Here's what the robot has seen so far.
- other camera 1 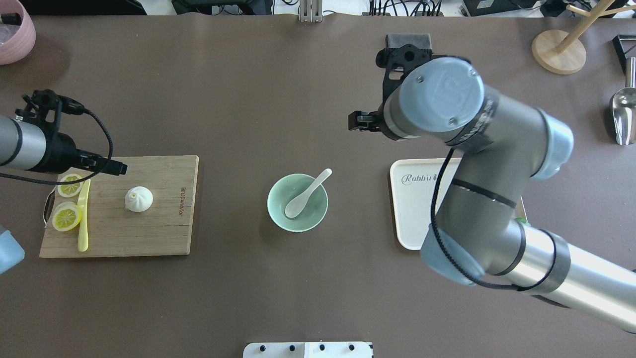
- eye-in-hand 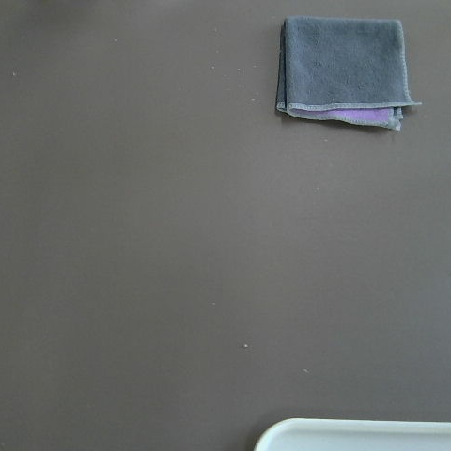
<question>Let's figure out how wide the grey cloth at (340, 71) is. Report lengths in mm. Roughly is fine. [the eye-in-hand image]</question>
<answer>Approximately 130 mm</answer>
